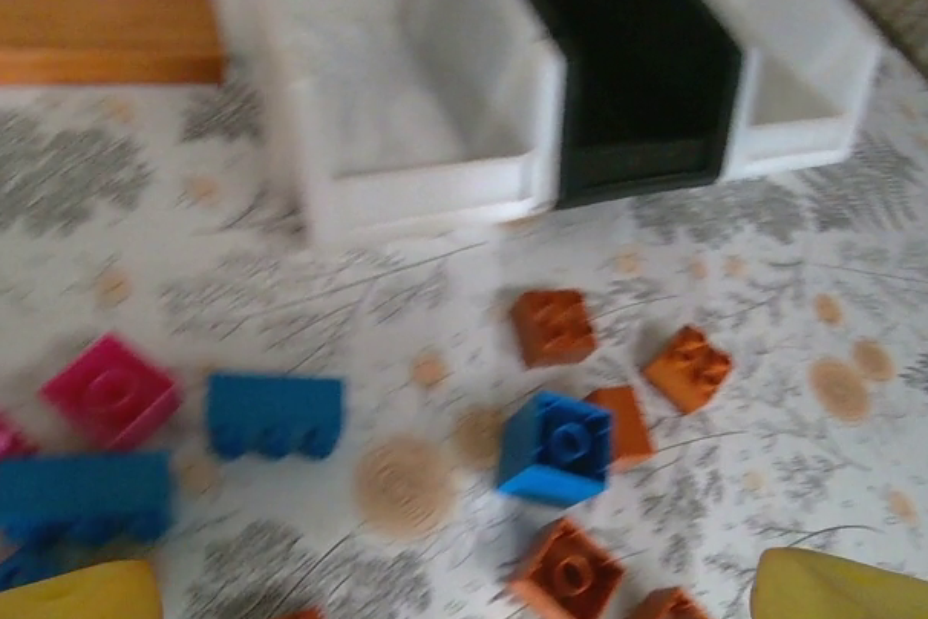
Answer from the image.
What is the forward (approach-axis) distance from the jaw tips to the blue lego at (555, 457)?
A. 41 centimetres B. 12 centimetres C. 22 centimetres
B.
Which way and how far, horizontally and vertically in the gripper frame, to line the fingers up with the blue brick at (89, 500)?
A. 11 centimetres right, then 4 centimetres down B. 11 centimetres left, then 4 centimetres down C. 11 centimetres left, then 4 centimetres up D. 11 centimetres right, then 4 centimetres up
B.
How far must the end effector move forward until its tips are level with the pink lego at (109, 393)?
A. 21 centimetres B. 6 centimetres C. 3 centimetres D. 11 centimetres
D.
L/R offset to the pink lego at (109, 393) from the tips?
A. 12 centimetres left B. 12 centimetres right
A.
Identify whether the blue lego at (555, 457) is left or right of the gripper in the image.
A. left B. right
B.
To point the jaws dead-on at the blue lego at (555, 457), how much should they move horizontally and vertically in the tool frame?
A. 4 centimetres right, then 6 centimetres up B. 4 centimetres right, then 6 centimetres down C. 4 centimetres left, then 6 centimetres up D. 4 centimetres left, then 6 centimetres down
B.
